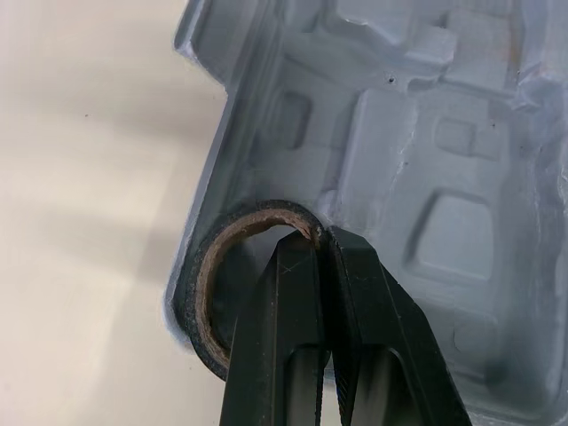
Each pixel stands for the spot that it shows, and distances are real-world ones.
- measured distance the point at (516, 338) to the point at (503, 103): 86 mm
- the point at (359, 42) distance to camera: 131 mm
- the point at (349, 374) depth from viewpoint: 61 mm
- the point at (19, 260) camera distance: 114 mm
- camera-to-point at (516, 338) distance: 109 mm
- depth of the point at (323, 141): 123 mm
